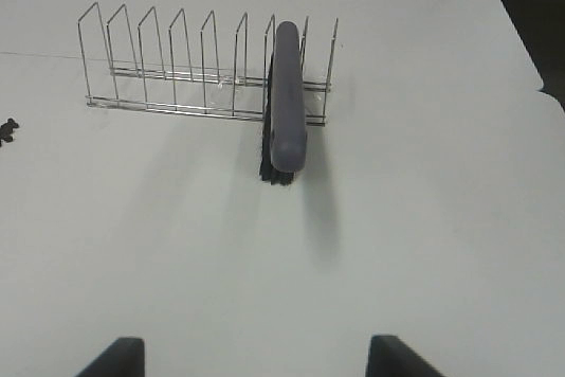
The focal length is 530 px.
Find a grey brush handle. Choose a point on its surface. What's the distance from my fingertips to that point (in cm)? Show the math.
Where the fingertips would meet: pixel (255, 373), depth: about 12.0 cm
Grey brush handle: pixel (288, 110), depth: about 41.2 cm
Ahead = object depth - fingertip depth = 41.2 - 12.0 = 29.2 cm
Right of the fingertips: about 2.6 cm
Down from the fingertips: about -12.9 cm
Distance = sqrt(ahead^2 + right^2 + down^2) = sqrt(29.2^2 + 2.6^2 + (-12.9)^2) = 32.0 cm
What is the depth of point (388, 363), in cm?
10.6
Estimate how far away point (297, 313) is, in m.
0.44
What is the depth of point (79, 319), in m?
0.43
